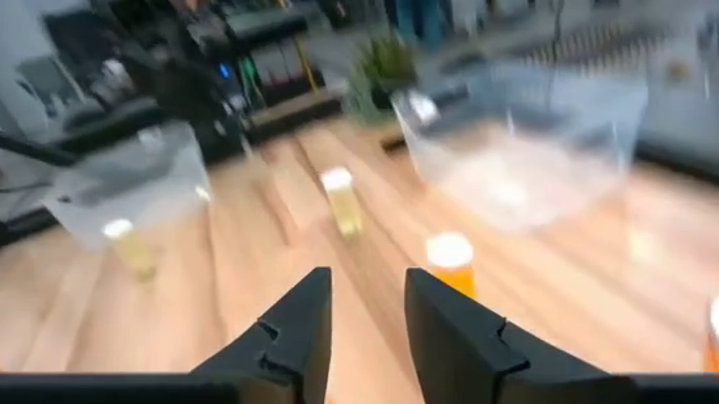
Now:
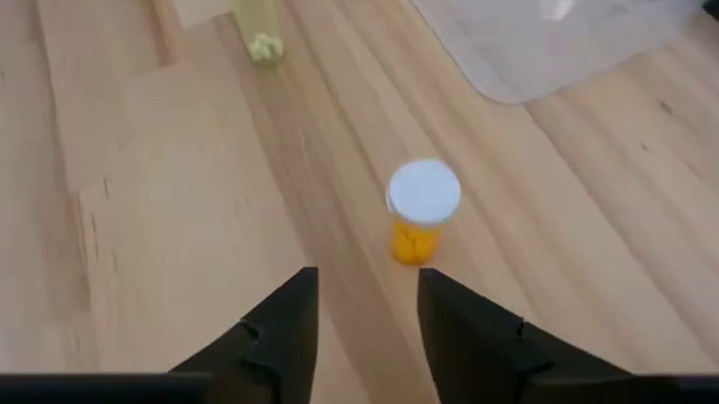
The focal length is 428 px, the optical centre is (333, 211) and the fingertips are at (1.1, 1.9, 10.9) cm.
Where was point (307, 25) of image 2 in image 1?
[379, 217]
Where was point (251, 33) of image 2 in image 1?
[342, 218]
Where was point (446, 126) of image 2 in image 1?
[480, 253]
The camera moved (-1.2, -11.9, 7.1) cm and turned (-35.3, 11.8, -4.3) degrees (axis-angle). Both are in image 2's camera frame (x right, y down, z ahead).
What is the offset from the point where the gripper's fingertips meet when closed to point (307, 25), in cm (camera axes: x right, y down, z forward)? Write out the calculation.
In image 1: (379, 217)
Lens distortion: small
With the camera's turn undone = (379, 217) rotated by (35.3, -11.8, 4.3) degrees = (299, -83)
Disparity in y = -83 - 25 = -108 px
Pixels from centre = -83 - 211 = -294 px
Depth = (focal length * move down - pixels from centre * move ahead) / disparity = (428 * (-11.9) - (-294) * 7.1) / (-108) = (-5093.2 - (-2087.4)) / (-108) = -3005.8 / (-108) = 27.8 cm
Right of the camera = (x - centre x) * depth / focal length = (307 - 333) * 27.8 / 428 = -1.7 cm
Down from the camera = (y - centre y) * depth / focal length = (25 - 211) * 27.8 / 428 = -12.1 cm
From the fingertips = (right, down, depth) - fingertips = (-1.7, -12.1, 27.8) - (1.1, 1.9, 10.9) = (-2.8, -14.0, 16.9) cm
Would the fingertips close on that exact spot? no
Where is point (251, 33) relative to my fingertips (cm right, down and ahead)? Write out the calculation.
In image 1: (342, 218)
Lens distortion: small
With the camera's turn undone = (342, 218) rotated by (35.3, -11.8, 4.3) degrees = (253, -89)
Disparity in y = -89 - 33 = -122 px
Pixels from centre = -89 - 211 = -300 px
Depth = (focal length * move down - pixels from centre * move ahead) / disparity = (428 * (-11.9) - (-300) * 7.1) / (-122) = (-5093.2 - (-2130)) / (-122) = -2963.2 / (-122) = 24.3 cm
Right of the camera = (x - centre x) * depth / focal length = (251 - 333) * 24.3 / 428 = -4.7 cm
Down from the camera = (y - centre y) * depth / focal length = (33 - 211) * 24.3 / 428 = -10.1 cm
From the fingertips = (right, down, depth) - fingertips = (-4.7, -10.1, 24.3) - (1.1, 1.9, 10.9) = (-5.8, -12.0, 13.4) cm
Would the fingertips close on that exact spot? no
